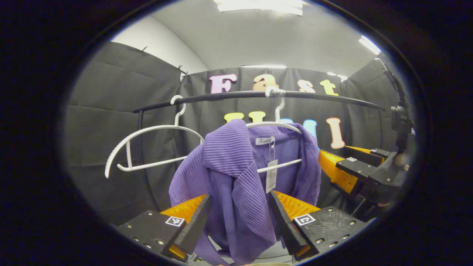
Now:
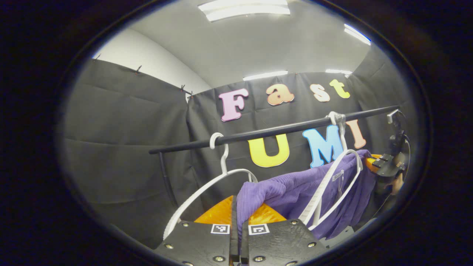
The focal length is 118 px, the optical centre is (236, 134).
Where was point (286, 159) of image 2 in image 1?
hidden
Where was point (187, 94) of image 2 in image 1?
[182, 73]
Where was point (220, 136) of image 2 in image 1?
[180, 97]
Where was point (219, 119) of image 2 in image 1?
hidden
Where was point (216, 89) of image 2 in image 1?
[209, 71]
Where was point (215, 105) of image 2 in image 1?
[205, 85]
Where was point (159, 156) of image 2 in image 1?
[139, 115]
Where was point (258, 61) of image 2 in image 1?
[260, 52]
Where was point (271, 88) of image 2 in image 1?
[259, 77]
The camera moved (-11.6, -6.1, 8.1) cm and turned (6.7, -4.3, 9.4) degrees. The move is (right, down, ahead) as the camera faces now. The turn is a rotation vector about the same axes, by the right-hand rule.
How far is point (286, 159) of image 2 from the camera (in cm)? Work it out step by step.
Match in image 1: hidden, so can't triangulate
Depth by eye ≈ 75.0 cm
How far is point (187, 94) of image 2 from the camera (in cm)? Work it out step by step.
Match in image 1: (182, 73)
Lens distortion: too large to triangulate
Depth by eye ≈ 131.3 cm
